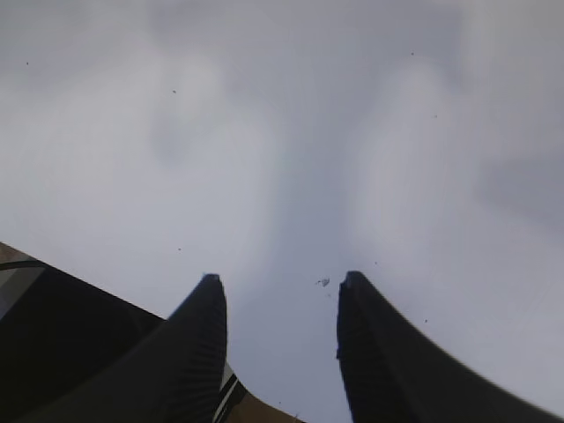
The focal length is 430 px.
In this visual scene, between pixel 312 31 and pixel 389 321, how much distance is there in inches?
7.45

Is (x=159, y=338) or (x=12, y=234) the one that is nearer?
(x=159, y=338)

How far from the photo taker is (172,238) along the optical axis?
0.278m

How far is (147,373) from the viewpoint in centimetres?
7.3

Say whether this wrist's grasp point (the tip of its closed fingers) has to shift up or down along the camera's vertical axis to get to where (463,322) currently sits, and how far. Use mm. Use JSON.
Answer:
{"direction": "down", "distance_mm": 53}

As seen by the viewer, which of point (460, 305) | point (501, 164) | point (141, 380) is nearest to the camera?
point (141, 380)

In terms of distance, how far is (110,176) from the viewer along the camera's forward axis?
273mm

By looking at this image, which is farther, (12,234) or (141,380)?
(12,234)

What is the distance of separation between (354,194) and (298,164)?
0.038m

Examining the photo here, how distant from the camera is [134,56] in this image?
0.254 meters

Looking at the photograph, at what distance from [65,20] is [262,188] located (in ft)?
0.491

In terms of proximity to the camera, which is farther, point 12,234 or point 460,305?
point 12,234

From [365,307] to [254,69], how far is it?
0.184 meters

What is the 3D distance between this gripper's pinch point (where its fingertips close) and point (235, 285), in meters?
0.166

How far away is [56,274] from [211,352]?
0.277m

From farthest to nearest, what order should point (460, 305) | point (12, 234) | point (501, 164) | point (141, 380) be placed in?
point (12, 234) > point (460, 305) > point (501, 164) > point (141, 380)

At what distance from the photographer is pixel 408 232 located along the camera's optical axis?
10.18 inches

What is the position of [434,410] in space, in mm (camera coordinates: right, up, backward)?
(21, -30, -61)

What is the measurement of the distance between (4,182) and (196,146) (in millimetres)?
132

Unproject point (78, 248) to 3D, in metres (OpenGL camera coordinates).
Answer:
(-0.136, -0.036, -0.288)

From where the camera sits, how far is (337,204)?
26.0 centimetres

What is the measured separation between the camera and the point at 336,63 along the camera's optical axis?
0.791ft

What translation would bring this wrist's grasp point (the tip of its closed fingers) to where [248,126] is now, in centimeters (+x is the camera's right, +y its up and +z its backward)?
(-2.0, 6.6, -13.4)

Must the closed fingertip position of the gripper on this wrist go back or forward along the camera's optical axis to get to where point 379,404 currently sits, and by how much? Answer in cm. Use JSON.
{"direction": "back", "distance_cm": 4.2}

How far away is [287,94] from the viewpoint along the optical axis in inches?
9.78

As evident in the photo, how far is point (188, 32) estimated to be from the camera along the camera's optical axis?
0.809 ft

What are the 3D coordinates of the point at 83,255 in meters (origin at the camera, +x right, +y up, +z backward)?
(-0.133, -0.040, -0.289)
